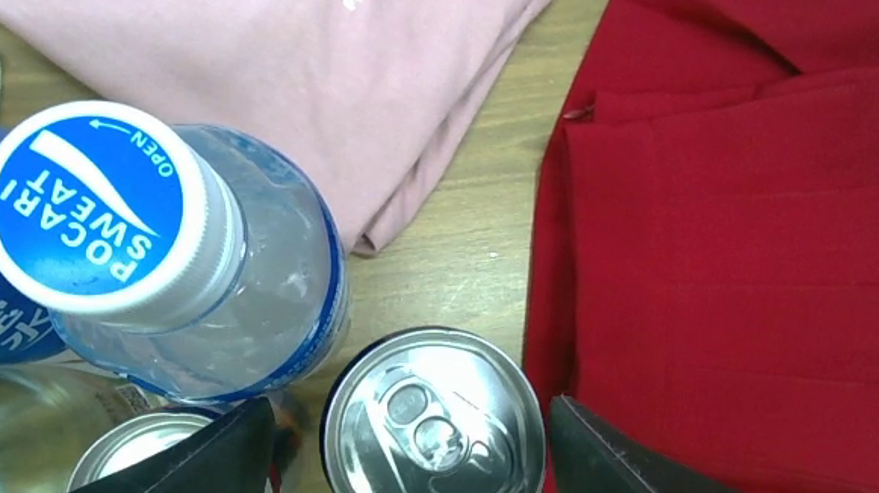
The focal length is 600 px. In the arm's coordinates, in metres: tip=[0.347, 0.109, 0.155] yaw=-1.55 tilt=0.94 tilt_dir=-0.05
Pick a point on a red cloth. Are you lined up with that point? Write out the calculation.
Red cloth: pixel (746, 226)
Going straight down, the gripper lands at: (408, 412)
Error right in the picture: about 0.164 m
Error up in the picture: about 0.077 m
Picture right, in the arm's axes = (cos(yaw), sin(yaw)) = (cos(-1.55), sin(-1.55)) = (0.021, -1.000)
Picture up, in the arm's axes = (-sin(yaw), cos(yaw)) = (1.000, 0.021)
Move = error right * picture right + error up * picture up = 0.164 * (0.021, -1.000) + 0.077 * (1.000, 0.021) = (0.080, -0.162) m
Goal = tip + move = (0.347, 0.109) + (0.080, -0.162) = (0.427, -0.053) m
Distance to move = sqrt(0.080^2 + (-0.162)^2) = 0.181 m
Lined up (within 0.02 m)? 0.181 >= 0.02, so no
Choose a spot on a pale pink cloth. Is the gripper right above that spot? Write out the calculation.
Pale pink cloth: pixel (294, 59)
Going straight down, the gripper lands at: (408, 412)
Error right in the picture: about -0.044 m
Error up in the picture: about 0.151 m
Picture right, in the arm's axes = (cos(yaw), sin(yaw)) = (cos(-1.55), sin(-1.55)) = (0.021, -1.000)
Picture up, in the arm's axes = (-sin(yaw), cos(yaw)) = (1.000, 0.021)
Move = error right * picture right + error up * picture up = -0.044 * (0.021, -1.000) + 0.151 * (1.000, 0.021) = (0.150, 0.047) m
Goal = tip + move = (0.347, 0.109) + (0.150, 0.047) = (0.497, 0.156) m
Distance to move = sqrt(0.150^2 + 0.047^2) = 0.157 m
Lined up (within 0.02 m)? 0.157 >= 0.02, so no
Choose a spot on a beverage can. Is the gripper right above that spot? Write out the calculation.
Beverage can: pixel (431, 439)
Going straight down, the gripper lands at: (408, 412)
Error right in the picture: about 0.005 m
Error up in the picture: about -0.006 m
Picture right, in the arm's axes = (cos(yaw), sin(yaw)) = (cos(-1.55), sin(-1.55)) = (0.021, -1.000)
Picture up, in the arm's axes = (-sin(yaw), cos(yaw)) = (1.000, 0.021)
Move = error right * picture right + error up * picture up = 0.005 * (0.021, -1.000) + (-0.006) * (1.000, 0.021) = (-0.006, -0.005) m
Goal = tip + move = (0.347, 0.109) + (-0.006, -0.005) = (0.341, 0.104) m
Distance to move = sqrt((-0.006)^2 + (-0.005)^2) = 0.008 m
Lined up (within 0.02 m)? 0.008 < 0.02, so yes
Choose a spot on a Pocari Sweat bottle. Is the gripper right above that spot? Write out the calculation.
Pocari Sweat bottle: pixel (97, 218)
Going straight down, the gripper lands at: (408, 412)
Error right in the picture: about -0.044 m
Error up in the picture: about 0.030 m
Picture right, in the arm's axes = (cos(yaw), sin(yaw)) = (cos(-1.55), sin(-1.55)) = (0.021, -1.000)
Picture up, in the arm's axes = (-sin(yaw), cos(yaw)) = (1.000, 0.021)
Move = error right * picture right + error up * picture up = -0.044 * (0.021, -1.000) + 0.030 * (1.000, 0.021) = (0.029, 0.045) m
Goal = tip + move = (0.347, 0.109) + (0.029, 0.045) = (0.376, 0.154) m
Distance to move = sqrt(0.029^2 + 0.045^2) = 0.054 m
Lined up (within 0.02 m)? 0.054 >= 0.02, so no
